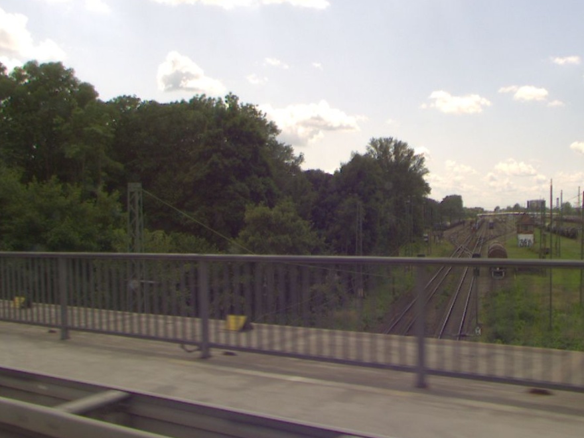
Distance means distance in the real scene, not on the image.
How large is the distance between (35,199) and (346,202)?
1468 inches

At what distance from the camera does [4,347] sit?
7502 mm

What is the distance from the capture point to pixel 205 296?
640cm

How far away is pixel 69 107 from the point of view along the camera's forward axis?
60567mm

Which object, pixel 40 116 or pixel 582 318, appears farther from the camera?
pixel 40 116

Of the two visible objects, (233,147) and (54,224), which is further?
(233,147)

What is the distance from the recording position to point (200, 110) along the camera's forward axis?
252ft

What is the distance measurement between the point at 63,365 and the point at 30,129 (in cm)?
5649

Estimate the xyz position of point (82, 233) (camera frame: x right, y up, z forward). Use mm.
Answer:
(-14329, -1023, 45814)

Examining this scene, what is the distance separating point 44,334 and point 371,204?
7024cm

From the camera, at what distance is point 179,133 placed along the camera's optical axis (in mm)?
71167

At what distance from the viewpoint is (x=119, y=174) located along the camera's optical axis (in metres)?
69.1

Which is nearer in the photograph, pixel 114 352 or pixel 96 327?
pixel 114 352

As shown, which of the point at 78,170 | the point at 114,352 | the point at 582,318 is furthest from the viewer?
the point at 78,170

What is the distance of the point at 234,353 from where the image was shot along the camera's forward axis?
6.47 meters

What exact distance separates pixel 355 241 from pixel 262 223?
30771 millimetres

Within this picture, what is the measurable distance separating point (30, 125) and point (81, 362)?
5804 cm

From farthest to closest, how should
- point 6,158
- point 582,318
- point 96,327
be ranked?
point 6,158 > point 582,318 > point 96,327

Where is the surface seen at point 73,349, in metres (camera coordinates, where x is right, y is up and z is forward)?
(-2.40, -1.38, 7.31)

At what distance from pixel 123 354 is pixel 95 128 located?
52.0 m

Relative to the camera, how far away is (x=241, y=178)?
7058 centimetres

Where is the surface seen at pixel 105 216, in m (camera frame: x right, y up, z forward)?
(-13.81, 0.14, 49.51)

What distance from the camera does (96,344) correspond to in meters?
7.57
